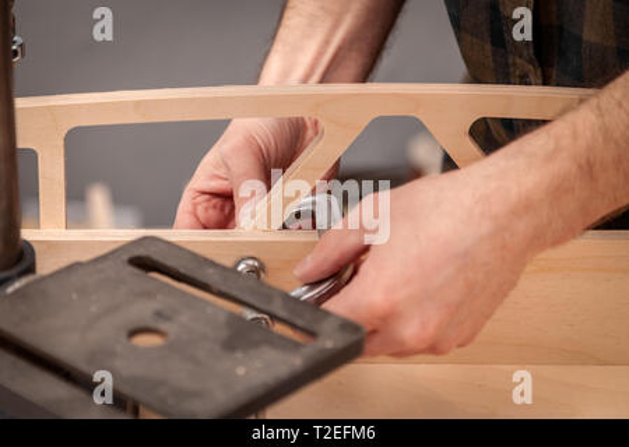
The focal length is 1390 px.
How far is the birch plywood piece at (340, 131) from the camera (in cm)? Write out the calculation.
Edges: (18, 121), (588, 95)
Actual size ≈ 36.2 cm
Size in the image = √((588 - 18)² + (121 - 95)²) = 571 px
Distance from the camera = focal length · actual size / size in the image = 1390 · 36.2 / 571 = 88.1 cm
